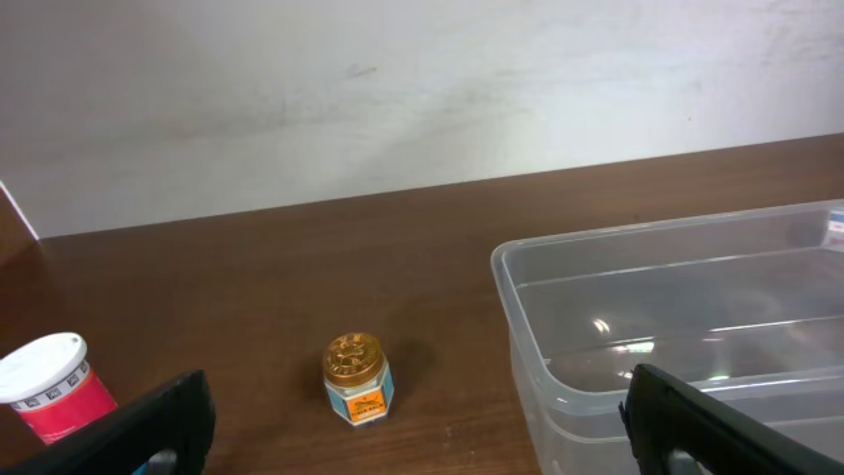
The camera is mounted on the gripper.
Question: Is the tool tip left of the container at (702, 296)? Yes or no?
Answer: yes

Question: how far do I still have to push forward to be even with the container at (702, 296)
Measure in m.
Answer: 0.208

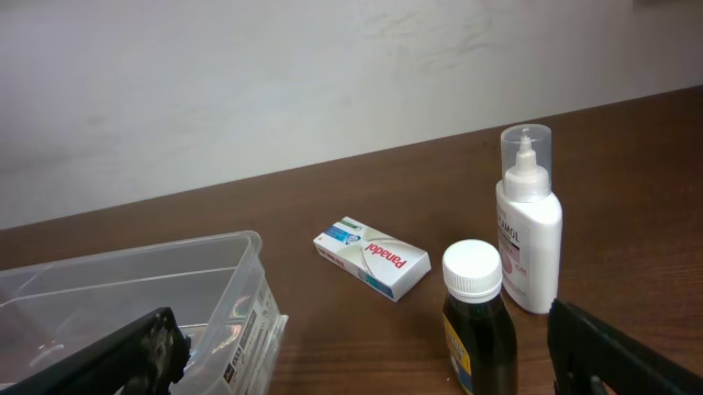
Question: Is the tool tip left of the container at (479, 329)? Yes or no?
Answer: yes

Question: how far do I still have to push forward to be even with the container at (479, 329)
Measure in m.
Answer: 0.074

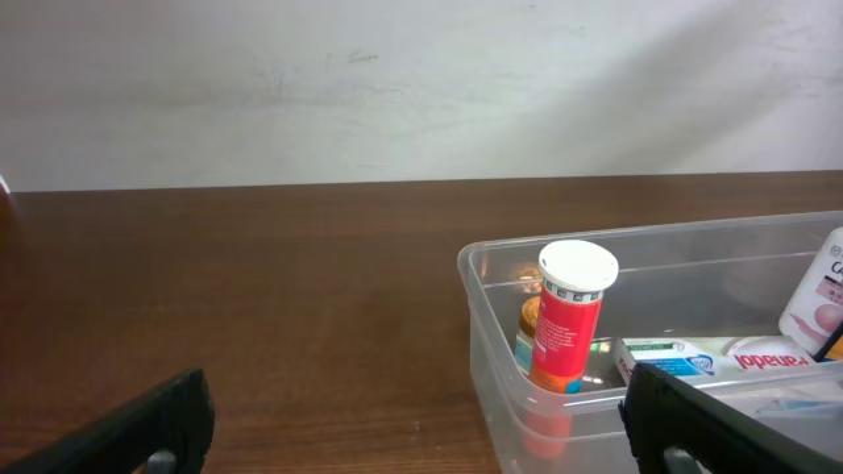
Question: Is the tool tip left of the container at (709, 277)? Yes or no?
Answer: yes

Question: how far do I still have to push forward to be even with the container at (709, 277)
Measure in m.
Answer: 0.207

